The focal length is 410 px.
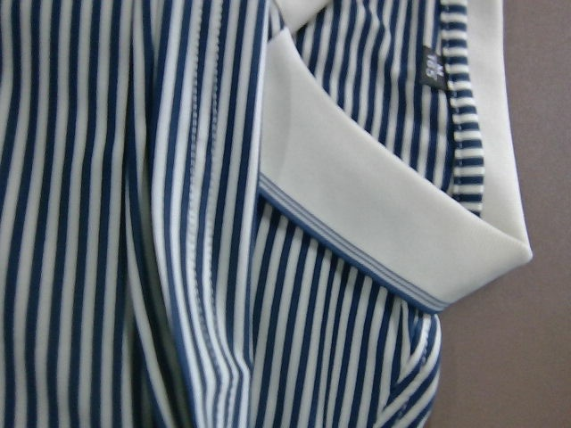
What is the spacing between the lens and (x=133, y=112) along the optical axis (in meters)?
0.131

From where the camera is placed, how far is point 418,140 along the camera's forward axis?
156 millimetres

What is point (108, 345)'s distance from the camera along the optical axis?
12.7 centimetres

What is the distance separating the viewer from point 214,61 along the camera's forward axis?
0.137 meters

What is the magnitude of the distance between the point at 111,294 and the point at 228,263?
37 millimetres

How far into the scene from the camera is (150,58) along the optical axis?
0.433 ft

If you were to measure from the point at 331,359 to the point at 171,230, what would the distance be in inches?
2.75

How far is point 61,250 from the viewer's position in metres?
0.127

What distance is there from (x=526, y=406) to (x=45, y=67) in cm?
20.9

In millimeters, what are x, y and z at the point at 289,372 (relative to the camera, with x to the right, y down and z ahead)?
(1, 54, 138)

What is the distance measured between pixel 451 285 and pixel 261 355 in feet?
0.233

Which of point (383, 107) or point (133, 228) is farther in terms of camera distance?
point (383, 107)

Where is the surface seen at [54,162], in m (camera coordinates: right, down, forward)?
(-0.073, -0.016, 0.130)

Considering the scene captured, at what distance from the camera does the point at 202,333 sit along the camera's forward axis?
4.95 inches

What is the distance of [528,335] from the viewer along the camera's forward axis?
0.527ft

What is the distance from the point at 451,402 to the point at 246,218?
0.331ft

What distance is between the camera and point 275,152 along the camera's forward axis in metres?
0.144

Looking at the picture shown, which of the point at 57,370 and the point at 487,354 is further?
the point at 487,354

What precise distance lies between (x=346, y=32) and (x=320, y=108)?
34mm

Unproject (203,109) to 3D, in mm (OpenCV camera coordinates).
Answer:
(-27, -34, 135)

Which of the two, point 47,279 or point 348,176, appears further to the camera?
point 348,176
